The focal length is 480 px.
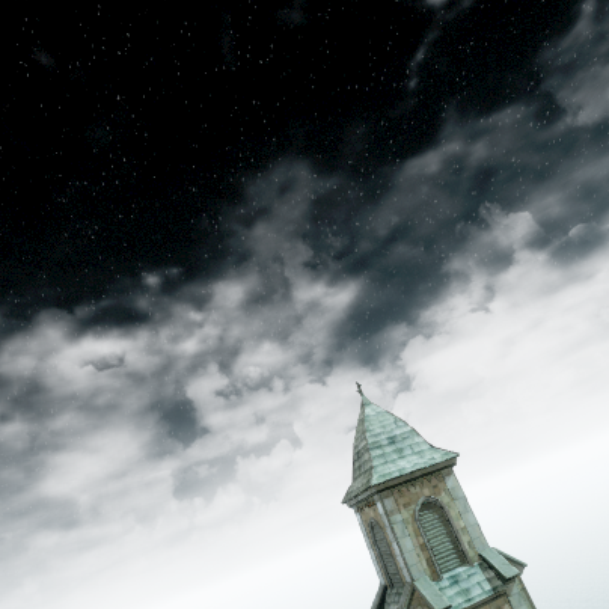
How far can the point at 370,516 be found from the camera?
2809cm

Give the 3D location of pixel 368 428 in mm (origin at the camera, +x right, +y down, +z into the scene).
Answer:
(3899, 8769, 29383)

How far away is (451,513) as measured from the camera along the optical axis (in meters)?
26.5

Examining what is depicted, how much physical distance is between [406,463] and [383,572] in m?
6.53

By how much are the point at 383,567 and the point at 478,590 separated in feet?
18.0

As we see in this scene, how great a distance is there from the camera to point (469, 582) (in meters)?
24.4

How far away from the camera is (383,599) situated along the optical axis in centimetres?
2727

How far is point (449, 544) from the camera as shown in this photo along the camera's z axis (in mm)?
25668

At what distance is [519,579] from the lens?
25380 millimetres

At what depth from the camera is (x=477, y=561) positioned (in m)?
25.5

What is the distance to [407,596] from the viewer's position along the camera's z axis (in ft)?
78.2

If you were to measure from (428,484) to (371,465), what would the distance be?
3305 mm

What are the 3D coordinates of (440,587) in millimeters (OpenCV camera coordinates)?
(6866, 15215, 24178)

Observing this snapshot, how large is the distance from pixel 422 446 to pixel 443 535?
483cm

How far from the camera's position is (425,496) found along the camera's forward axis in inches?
1050

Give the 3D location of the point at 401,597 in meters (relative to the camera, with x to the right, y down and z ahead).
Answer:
(4.94, 15.91, 24.36)
